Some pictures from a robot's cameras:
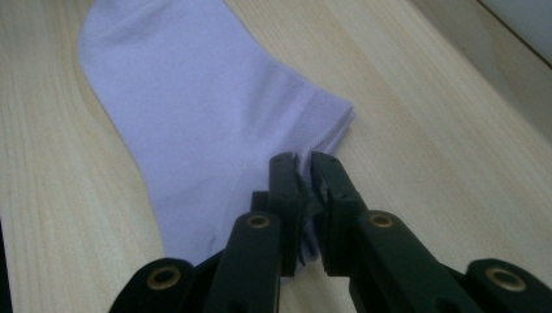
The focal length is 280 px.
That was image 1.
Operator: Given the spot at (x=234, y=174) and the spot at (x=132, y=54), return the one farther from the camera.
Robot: spot at (x=132, y=54)
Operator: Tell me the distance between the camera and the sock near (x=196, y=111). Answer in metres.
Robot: 0.129
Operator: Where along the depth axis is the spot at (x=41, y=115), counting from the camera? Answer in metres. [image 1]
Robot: 0.147
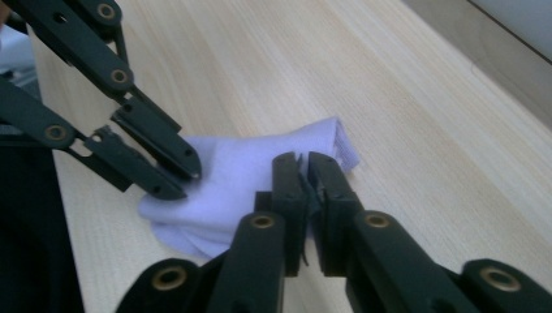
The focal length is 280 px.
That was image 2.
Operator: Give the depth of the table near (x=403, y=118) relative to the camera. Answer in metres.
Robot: 0.147
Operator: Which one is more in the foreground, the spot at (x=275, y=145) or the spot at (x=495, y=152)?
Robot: spot at (x=275, y=145)
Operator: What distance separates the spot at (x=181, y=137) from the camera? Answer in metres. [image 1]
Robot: 0.123
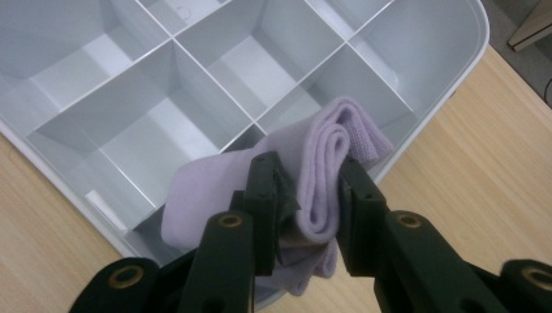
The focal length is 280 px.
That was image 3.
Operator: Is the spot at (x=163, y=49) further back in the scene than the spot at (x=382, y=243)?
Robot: Yes
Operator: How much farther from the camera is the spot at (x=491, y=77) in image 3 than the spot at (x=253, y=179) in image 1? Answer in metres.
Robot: 0.167
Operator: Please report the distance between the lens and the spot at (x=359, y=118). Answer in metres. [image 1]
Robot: 0.135
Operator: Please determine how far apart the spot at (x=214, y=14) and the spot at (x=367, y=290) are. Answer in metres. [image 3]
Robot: 0.207
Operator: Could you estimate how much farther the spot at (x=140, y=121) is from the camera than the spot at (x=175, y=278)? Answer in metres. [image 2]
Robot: 0.047
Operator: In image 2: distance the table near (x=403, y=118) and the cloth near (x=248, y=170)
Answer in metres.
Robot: 0.092
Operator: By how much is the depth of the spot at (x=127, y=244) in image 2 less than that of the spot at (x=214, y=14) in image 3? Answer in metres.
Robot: 0.026
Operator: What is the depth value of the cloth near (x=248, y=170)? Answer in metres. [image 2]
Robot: 0.101
